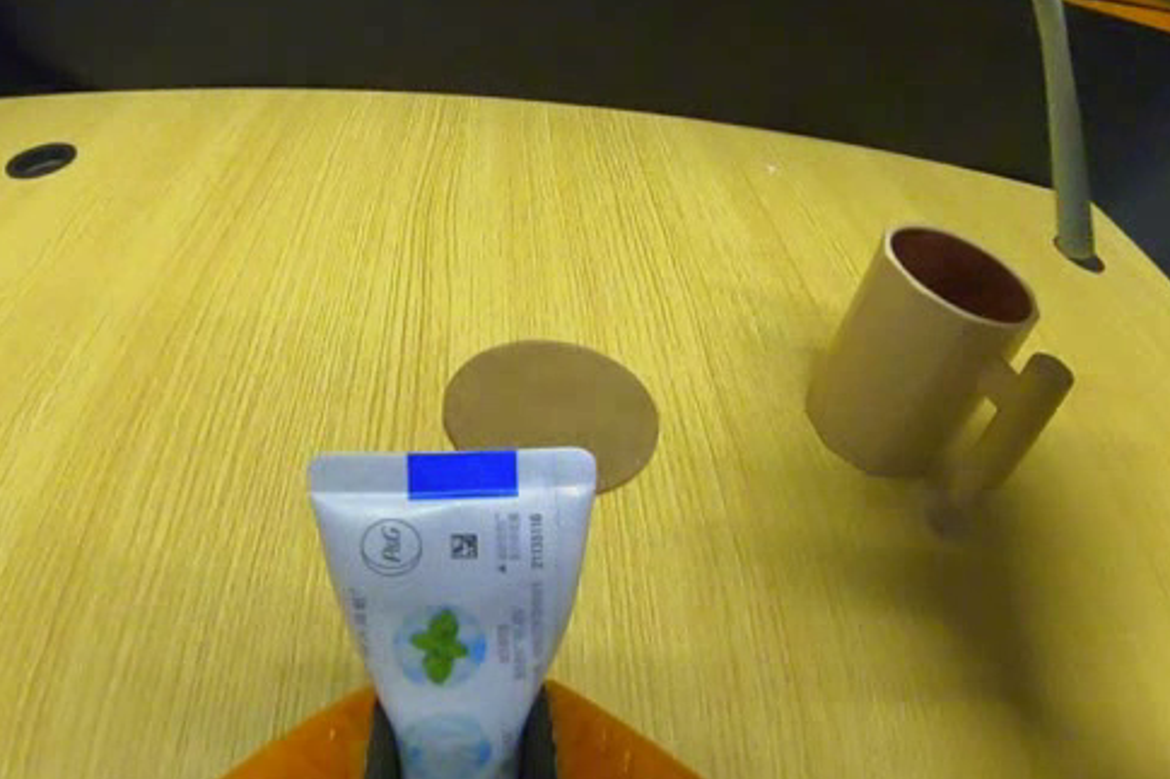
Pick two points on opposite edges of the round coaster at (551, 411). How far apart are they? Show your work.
Real size ~ 10.0 cm
Opposite edges: (451, 375), (656, 438)
Apparent size = sqrt((656 - 451)**2 + (438 - 375)**2) = 214 px
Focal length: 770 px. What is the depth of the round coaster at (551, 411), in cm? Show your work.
Depth = focal length * real size / apparent size = 770 * 10.0 / 214 = 36.0 cm
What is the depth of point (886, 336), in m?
0.28
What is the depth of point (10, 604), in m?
0.25
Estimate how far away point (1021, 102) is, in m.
0.52
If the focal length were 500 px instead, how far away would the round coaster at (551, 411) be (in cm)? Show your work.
Depth = focal length * real size / apparent size = 500 * 10.0 / 214 = 23.4 cm
